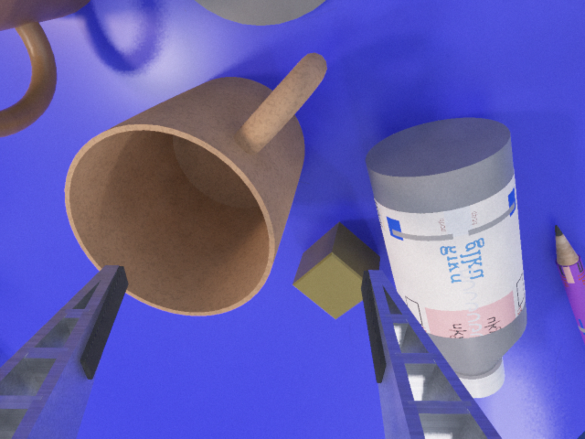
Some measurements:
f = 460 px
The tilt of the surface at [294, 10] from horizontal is 0 degrees.
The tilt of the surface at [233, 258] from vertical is 4 degrees.
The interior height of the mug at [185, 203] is 7.5 cm.
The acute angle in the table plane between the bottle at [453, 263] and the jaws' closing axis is 71 degrees.
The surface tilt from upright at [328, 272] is 90 degrees.
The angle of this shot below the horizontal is 57 degrees.
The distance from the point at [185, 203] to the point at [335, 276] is 8.2 cm.
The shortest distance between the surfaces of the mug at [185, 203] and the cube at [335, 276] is 2.8 cm.
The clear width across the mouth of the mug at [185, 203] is 7.4 cm.
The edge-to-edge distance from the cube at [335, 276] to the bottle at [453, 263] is 0.9 cm.
